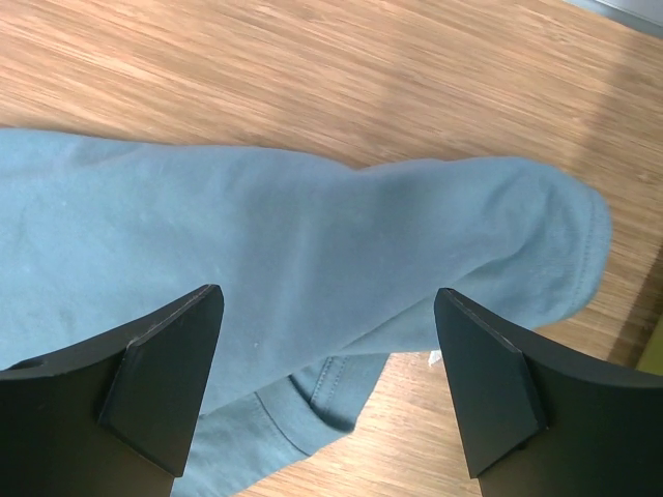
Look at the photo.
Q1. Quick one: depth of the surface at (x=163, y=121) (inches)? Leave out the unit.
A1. 8.3

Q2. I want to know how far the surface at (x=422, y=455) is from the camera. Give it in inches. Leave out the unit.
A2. 9.1

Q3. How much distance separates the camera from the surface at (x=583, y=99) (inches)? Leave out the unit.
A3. 8.4

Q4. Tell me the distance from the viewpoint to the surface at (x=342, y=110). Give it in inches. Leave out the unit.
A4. 8.3

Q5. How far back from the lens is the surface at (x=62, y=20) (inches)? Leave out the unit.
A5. 8.1

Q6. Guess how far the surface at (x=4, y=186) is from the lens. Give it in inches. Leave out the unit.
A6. 8.2

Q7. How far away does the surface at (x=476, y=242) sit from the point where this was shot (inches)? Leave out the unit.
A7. 7.6

